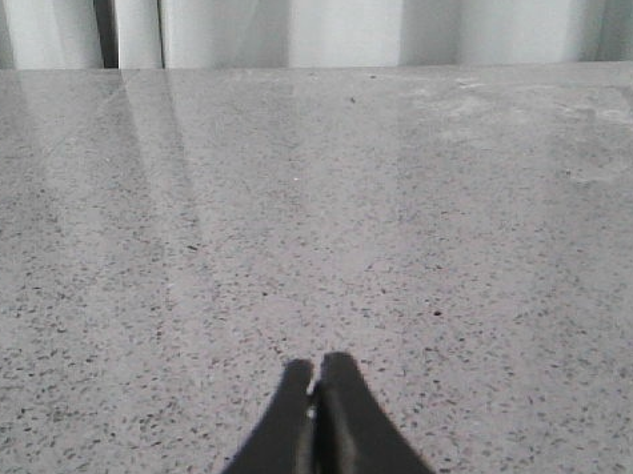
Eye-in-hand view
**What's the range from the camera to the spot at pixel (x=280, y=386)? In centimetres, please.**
10.0 cm

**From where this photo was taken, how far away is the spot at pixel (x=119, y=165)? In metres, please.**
0.425 m

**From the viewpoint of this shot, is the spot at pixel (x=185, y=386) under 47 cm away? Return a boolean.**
true

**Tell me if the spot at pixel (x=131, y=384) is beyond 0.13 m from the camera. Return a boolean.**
true

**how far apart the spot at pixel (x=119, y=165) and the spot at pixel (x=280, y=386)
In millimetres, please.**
354 mm

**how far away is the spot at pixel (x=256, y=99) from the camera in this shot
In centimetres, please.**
54.8 cm

